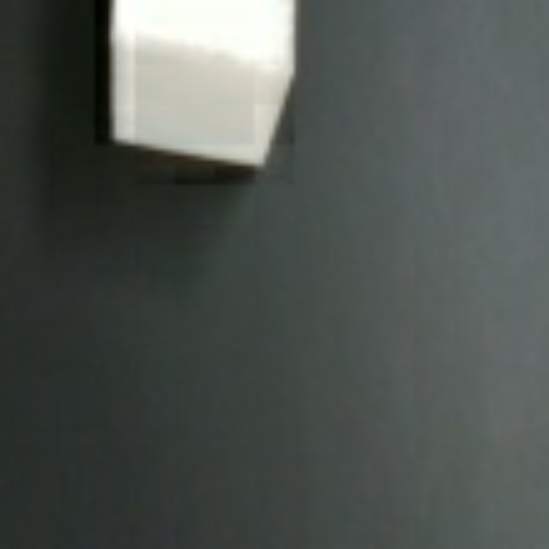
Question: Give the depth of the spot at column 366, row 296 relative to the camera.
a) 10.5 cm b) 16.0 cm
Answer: b) 16.0 cm

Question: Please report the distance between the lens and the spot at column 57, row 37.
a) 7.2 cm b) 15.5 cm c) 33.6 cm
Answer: b) 15.5 cm

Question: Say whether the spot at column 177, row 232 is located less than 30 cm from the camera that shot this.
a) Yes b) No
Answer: a) Yes

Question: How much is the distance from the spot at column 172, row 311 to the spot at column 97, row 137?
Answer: 2.5 cm.

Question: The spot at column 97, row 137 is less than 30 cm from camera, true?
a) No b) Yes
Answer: b) Yes

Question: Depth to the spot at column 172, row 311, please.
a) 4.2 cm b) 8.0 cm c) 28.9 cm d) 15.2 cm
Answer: d) 15.2 cm

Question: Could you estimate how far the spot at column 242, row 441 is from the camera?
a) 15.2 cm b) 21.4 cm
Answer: a) 15.2 cm

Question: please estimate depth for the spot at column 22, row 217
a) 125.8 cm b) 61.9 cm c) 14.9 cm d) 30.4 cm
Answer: c) 14.9 cm

